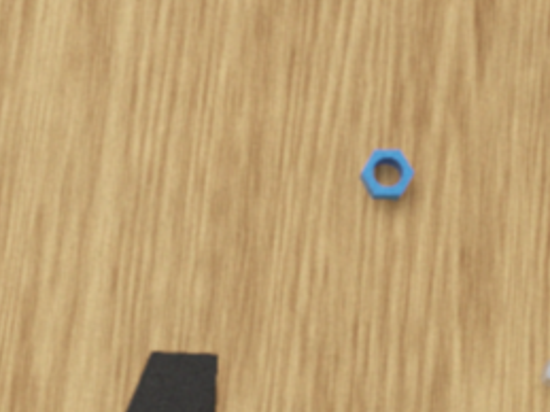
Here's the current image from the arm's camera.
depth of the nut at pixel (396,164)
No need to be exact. Approximately 11 inches.
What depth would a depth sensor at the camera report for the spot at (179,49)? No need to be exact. 11 inches.
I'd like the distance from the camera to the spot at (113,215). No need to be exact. Approximately 10 inches.
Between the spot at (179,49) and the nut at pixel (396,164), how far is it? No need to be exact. About 3 inches apart.
